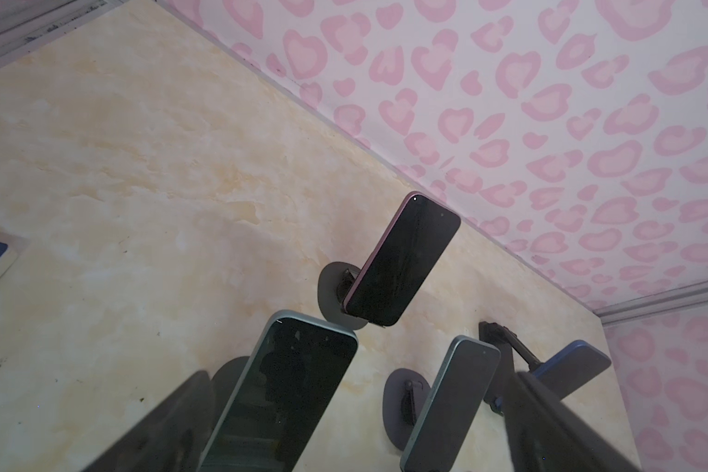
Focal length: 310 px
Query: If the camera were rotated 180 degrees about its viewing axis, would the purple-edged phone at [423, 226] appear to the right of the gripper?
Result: no
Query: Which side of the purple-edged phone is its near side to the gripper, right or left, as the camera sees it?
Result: left
